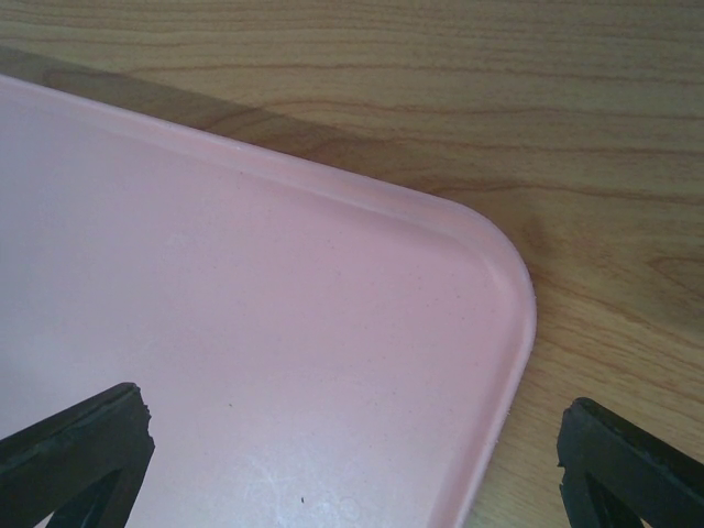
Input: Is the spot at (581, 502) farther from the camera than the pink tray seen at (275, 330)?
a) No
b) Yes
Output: a
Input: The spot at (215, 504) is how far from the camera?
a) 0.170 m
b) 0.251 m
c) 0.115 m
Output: a
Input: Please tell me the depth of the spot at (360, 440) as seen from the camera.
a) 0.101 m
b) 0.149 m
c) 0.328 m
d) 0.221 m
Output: b
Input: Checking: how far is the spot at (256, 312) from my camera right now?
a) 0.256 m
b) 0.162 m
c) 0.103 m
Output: b
